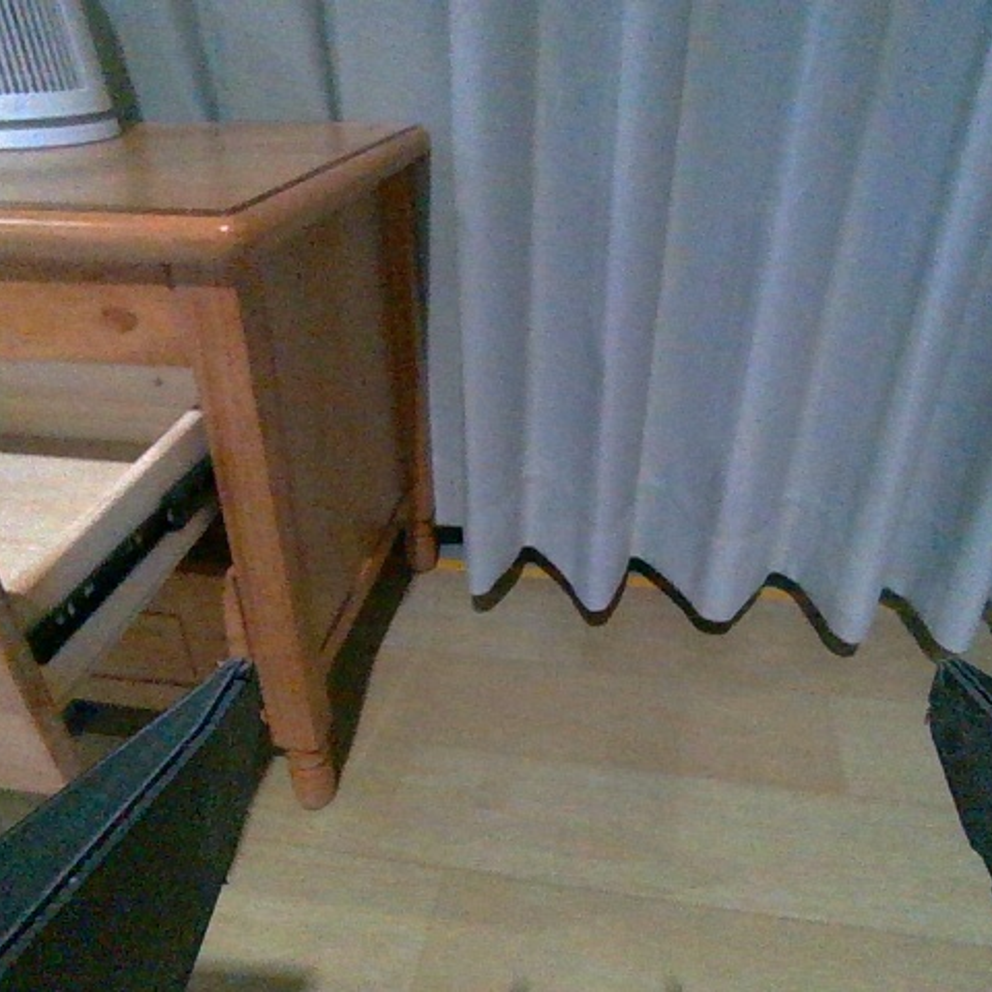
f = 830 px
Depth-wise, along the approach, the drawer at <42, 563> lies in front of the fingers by 10 inches.
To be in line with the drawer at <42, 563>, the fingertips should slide 9 inches to the left.
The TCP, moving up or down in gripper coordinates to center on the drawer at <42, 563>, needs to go 6 inches down.
